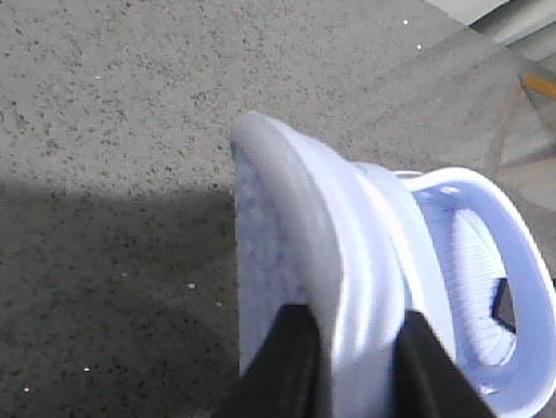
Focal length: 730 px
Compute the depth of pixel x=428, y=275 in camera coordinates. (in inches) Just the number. 4.9
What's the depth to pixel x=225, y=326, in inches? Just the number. 14.0
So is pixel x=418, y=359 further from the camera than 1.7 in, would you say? Yes.
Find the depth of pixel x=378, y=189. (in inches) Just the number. 4.9
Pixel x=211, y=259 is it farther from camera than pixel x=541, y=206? No.
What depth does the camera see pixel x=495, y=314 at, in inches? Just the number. 13.2
